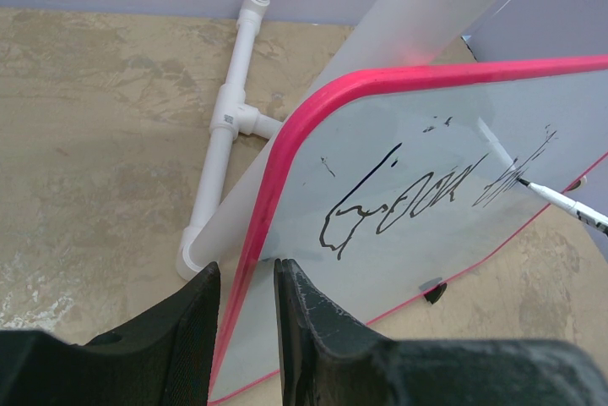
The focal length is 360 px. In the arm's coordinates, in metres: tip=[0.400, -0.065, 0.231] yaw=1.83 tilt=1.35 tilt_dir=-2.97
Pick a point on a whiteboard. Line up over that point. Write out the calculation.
Whiteboard: at (394, 203)
Going straight down, the gripper lands at: (253, 266)
Error right in the picture ~ 0.062 m
Error up in the picture ~ 0.031 m
Picture right, in the arm's axes = (cos(yaw), sin(yaw)) = (cos(1.83), sin(1.83)) = (-0.256, 0.967)
Picture up, in the arm's axes = (-sin(yaw), cos(yaw)) = (-0.967, -0.256)
Move = error right * picture right + error up * picture up = 0.062 * (-0.256, 0.967) + 0.031 * (-0.967, -0.256) = (-0.046, 0.052) m
Target = tip + move = (0.400, -0.065) + (-0.046, 0.052) = (0.354, -0.013) m
Length of the move = sqrt((-0.046)**2 + 0.052**2) = 0.069 m
Lined up to begin with (within 0.02 m)? 0.069 >= 0.02, so no
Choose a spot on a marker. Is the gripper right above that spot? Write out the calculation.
Marker: at (578, 211)
Going straight down, the gripper lands at: (253, 266)
Error right in the picture ~ 0.227 m
Error up in the picture ~ 0.063 m
Picture right, in the arm's axes = (cos(yaw), sin(yaw)) = (cos(1.83), sin(1.83)) = (-0.256, 0.967)
Picture up, in the arm's axes = (-sin(yaw), cos(yaw)) = (-0.967, -0.256)
Move = error right * picture right + error up * picture up = 0.227 * (-0.256, 0.967) + 0.063 * (-0.967, -0.256) = (-0.119, 0.203) m
Target = tip + move = (0.400, -0.065) + (-0.119, 0.203) = (0.281, 0.138) m
Length of the move = sqrt((-0.119)**2 + 0.203**2) = 0.235 m
Lined up (within 0.02 m)? 0.235 >= 0.02, so no
